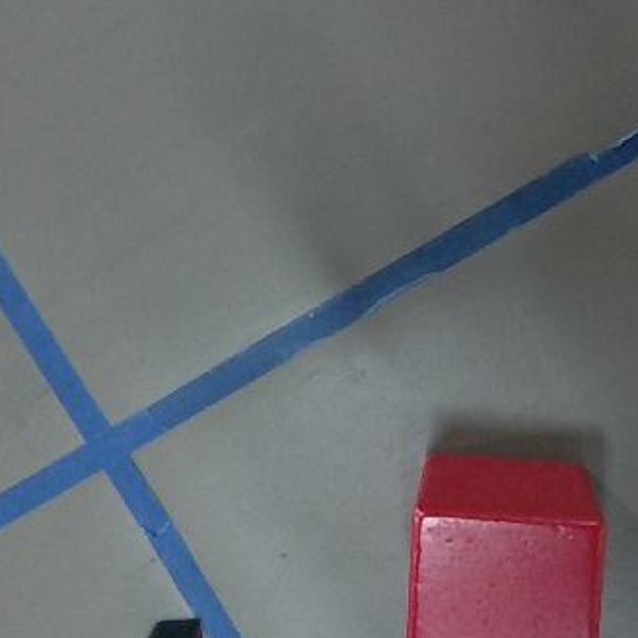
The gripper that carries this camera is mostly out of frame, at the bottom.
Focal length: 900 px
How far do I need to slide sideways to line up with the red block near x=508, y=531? Right by 0.5 inches.
